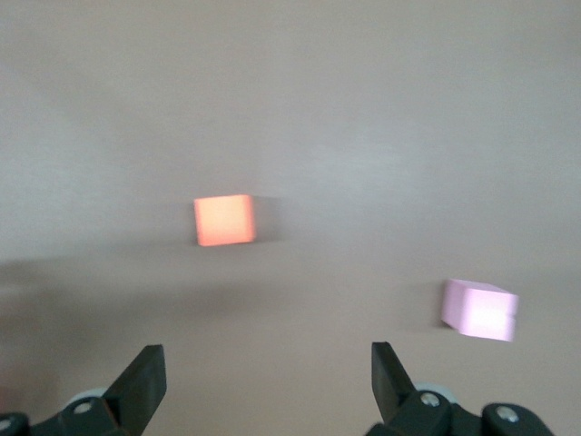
Query: If crop_x is updated from the orange block seen at (x=224, y=218)'s center x to the pink block seen at (x=478, y=309)'s center x, does the crop move toward the left or right?
Result: right
Query: If I tell you to grab whichever is farther right in the image, which do you take, the pink block seen at (x=478, y=309) or the orange block seen at (x=224, y=218)?
Result: the pink block
Query: If the image were displayed upside down on a monitor, which of the orange block seen at (x=224, y=218) or the pink block seen at (x=478, y=309) would a viewer see further up the screen?
Result: the pink block
